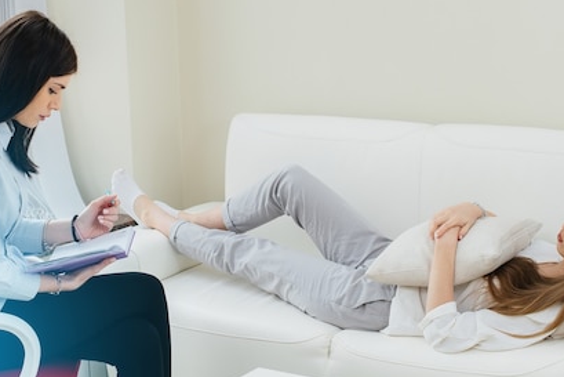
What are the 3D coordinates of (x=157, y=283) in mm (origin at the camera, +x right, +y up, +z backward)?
(-305, -234, -2672)

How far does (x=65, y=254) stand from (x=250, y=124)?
1328mm

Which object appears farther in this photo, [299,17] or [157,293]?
[299,17]

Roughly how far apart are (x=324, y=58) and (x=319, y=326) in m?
1.15

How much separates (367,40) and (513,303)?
1.20m

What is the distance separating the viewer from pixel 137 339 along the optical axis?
2552mm

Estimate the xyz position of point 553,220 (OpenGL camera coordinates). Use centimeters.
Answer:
(77, -9, -312)

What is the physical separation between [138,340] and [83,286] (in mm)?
181

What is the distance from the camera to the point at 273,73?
3.94 m

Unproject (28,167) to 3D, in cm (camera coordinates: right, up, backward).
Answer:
(-62, 5, -263)

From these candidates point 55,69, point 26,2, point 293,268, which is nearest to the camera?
point 55,69

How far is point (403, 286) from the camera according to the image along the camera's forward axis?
9.89ft

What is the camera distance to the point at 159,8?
4.04m

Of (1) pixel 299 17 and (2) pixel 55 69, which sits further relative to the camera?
(1) pixel 299 17

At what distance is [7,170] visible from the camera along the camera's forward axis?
249 cm

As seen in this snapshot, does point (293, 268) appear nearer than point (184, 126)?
Yes

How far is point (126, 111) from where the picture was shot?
394 centimetres

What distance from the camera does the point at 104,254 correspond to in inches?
97.6

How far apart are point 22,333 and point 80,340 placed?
226 millimetres

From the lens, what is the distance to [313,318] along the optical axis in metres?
3.09

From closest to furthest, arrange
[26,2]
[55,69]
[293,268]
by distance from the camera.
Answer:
[55,69]
[293,268]
[26,2]

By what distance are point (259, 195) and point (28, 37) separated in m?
1.15

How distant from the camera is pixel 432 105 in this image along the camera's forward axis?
11.8ft
